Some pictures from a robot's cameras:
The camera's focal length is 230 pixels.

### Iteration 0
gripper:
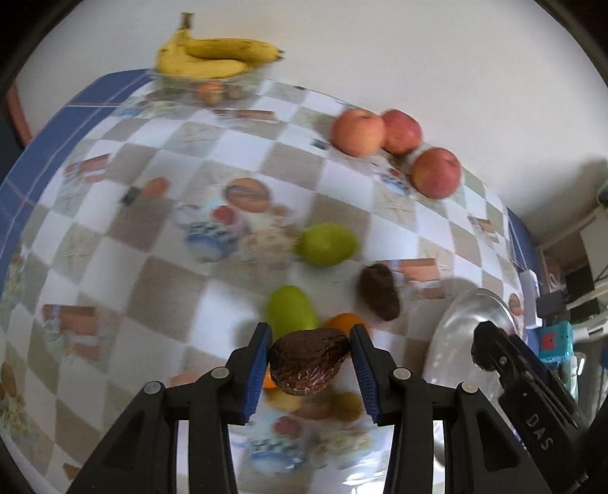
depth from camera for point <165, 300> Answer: 17.1 centimeters.
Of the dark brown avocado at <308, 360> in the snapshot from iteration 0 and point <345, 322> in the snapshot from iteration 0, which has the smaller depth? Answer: The dark brown avocado at <308, 360> in the snapshot from iteration 0.
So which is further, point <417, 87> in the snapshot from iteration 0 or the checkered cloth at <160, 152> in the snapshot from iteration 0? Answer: Point <417, 87> in the snapshot from iteration 0.

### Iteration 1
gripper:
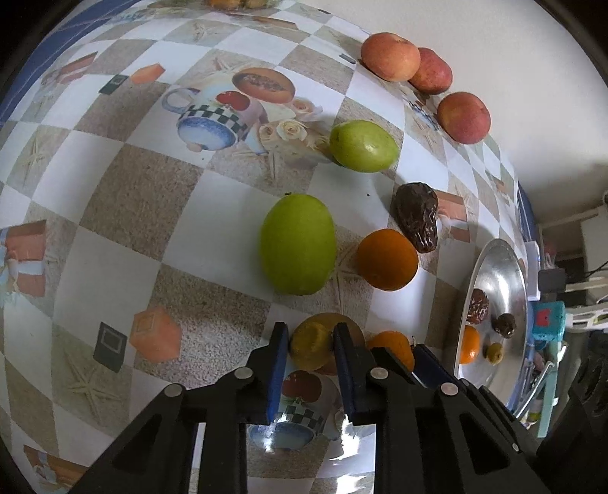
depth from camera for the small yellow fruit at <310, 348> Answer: 11.4 centimeters.

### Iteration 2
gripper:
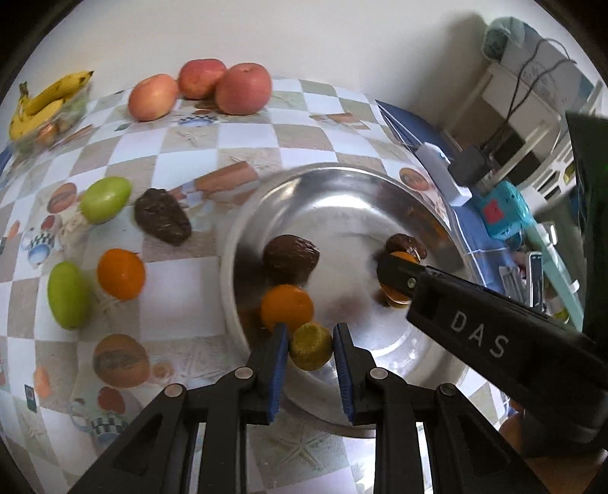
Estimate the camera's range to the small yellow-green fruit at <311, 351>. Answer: 11.3 centimeters.
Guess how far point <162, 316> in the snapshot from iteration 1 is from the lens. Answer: 10.4 centimeters.

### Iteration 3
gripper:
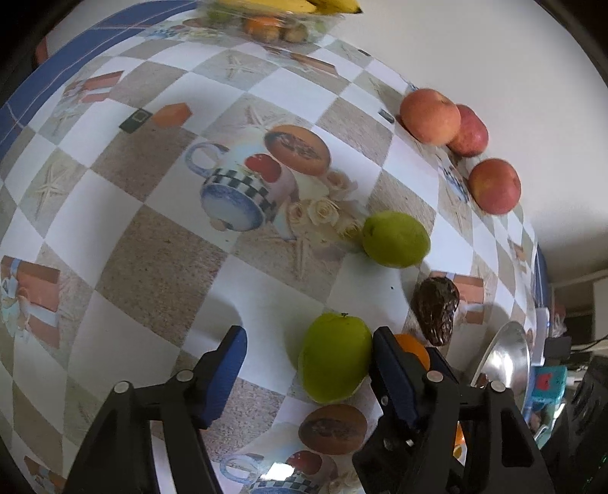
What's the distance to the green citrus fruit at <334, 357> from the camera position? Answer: 10.3 centimeters.

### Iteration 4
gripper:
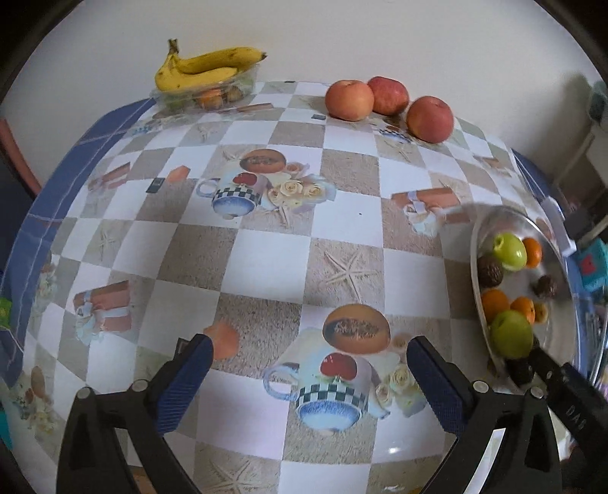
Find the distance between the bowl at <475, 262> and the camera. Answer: 16.5 centimeters.
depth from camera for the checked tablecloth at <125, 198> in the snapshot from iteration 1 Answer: 10.1 centimeters.
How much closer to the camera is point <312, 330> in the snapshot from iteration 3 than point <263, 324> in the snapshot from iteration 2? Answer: 3.8 centimeters.
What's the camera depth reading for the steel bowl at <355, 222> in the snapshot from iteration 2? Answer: 22.2 centimeters.
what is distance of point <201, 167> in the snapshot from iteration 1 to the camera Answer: 12.1 centimeters.
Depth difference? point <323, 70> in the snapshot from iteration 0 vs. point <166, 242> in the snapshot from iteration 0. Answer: 10.9 centimeters.
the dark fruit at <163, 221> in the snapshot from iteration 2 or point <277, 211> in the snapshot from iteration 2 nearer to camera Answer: The dark fruit at <163, 221> in the snapshot from iteration 2.
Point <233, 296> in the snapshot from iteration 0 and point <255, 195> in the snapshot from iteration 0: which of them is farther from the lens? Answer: Point <255, 195> in the snapshot from iteration 0.
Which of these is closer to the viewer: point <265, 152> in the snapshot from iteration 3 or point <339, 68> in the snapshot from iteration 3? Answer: Point <265, 152> in the snapshot from iteration 3.
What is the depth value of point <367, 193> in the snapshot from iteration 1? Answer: 16.4 centimeters.
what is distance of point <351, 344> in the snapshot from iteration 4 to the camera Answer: 16.5 centimeters.
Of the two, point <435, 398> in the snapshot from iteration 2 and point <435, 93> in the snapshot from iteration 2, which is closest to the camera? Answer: Point <435, 398> in the snapshot from iteration 2.
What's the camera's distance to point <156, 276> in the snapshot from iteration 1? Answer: 10.6 centimeters.
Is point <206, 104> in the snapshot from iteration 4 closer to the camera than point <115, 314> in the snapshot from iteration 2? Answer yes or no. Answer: No.
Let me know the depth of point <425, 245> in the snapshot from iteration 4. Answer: 20.7 centimeters.
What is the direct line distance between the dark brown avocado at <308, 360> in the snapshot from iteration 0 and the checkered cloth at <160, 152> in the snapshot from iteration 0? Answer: 27.8 centimeters.
